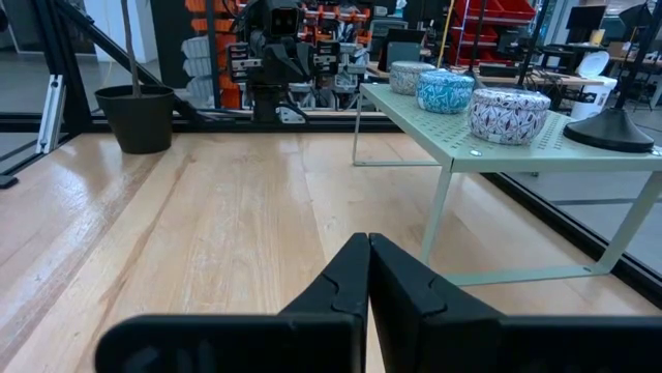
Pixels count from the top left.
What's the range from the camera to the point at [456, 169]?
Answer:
25.5 centimetres
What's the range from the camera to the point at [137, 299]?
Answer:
28.8 centimetres
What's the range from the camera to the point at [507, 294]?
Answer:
31.8 centimetres
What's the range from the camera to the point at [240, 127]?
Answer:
70.4 centimetres
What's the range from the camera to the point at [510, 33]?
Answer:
434.4 centimetres
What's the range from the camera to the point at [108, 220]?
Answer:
39.2 centimetres
